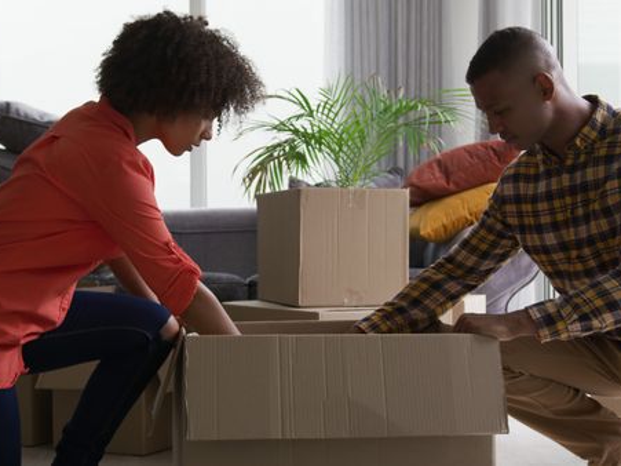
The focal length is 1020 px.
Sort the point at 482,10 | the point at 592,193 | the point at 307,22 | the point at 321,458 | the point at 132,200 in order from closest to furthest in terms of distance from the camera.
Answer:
the point at 321,458, the point at 132,200, the point at 592,193, the point at 482,10, the point at 307,22

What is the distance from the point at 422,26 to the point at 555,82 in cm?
340

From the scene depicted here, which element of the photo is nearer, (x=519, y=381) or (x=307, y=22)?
(x=519, y=381)

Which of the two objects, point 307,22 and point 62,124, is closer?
point 62,124

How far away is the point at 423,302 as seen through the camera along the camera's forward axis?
1.74 m

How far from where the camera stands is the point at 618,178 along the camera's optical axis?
1658 millimetres

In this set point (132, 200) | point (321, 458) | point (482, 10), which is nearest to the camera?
point (321, 458)

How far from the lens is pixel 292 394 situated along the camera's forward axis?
1156mm

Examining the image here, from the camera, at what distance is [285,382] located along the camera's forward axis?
3.80 feet

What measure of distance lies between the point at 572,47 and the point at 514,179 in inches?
113

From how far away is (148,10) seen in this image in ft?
18.9

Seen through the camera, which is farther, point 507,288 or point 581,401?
point 507,288

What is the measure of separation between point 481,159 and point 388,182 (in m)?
0.61

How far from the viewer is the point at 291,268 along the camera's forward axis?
2.46m

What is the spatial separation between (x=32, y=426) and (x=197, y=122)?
1.49 m

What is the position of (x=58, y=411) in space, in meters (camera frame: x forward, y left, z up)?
(2.68, 0.66, -0.47)

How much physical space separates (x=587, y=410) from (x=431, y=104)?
2500 millimetres

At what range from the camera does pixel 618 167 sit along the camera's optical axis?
5.44 feet

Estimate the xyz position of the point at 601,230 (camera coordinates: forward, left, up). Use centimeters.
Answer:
(170, -48, 0)

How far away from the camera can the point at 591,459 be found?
1.84m

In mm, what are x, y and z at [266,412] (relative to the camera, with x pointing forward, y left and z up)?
(1149, 50, -203)

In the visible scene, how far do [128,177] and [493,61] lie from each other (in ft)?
2.24

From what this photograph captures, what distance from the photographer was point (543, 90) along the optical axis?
5.65 feet
